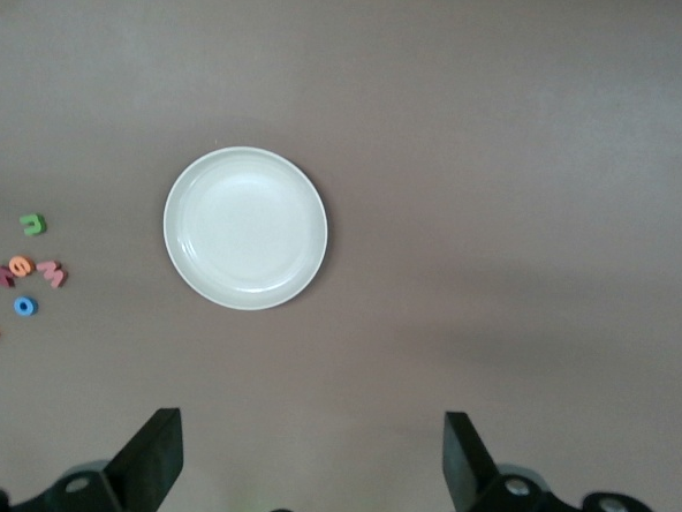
Which one is more in the foreground, the spot at pixel (151, 224) or the spot at pixel (91, 511)?
the spot at pixel (91, 511)
depth of the spot at pixel (351, 156)
A rough figure will do.
approximately 0.54 metres
what is distance of the spot at pixel (85, 442) to the camera
A rough figure will do.
approximately 0.64 metres
the depth at the spot at pixel (630, 132)? A rough figure will do.
approximately 0.53 metres
Give an estimate of the distance between the spot at pixel (91, 511) and the spot at pixel (630, 132). A rough figure will do.
approximately 0.62 metres
Where along the depth axis is the spot at pixel (22, 419), counting from the camera? A rough figure will do.
approximately 0.63 metres
